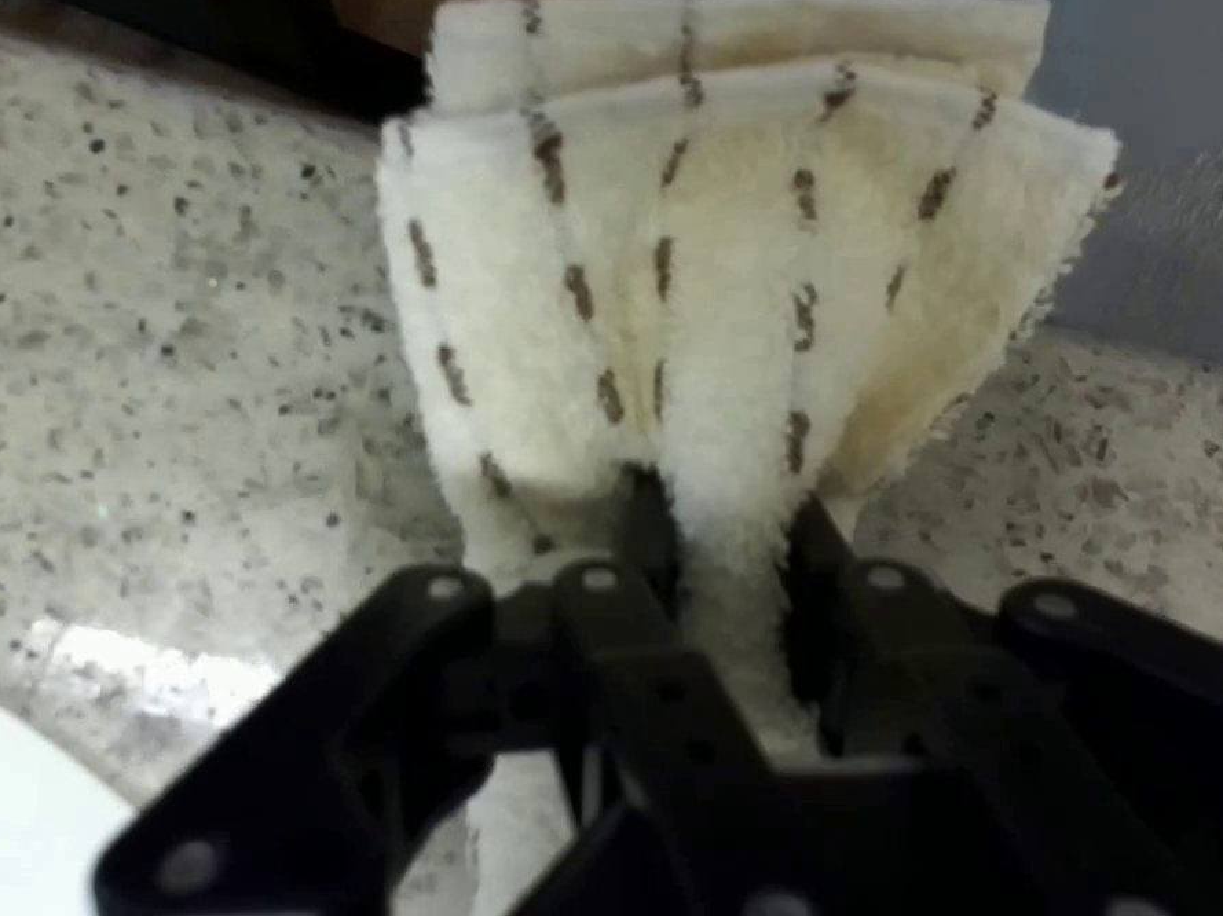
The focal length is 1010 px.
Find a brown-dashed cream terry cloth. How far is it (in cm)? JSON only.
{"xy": [739, 202], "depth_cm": 14.1}
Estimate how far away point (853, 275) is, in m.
0.141
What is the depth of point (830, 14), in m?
0.145
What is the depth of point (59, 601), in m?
0.174
